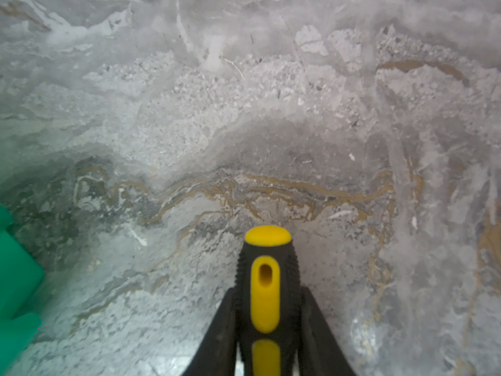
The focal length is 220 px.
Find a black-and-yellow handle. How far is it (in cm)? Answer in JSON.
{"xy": [267, 275], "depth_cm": 7.6}
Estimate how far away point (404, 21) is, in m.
0.10
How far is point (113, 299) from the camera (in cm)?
10.4
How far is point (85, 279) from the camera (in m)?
0.10
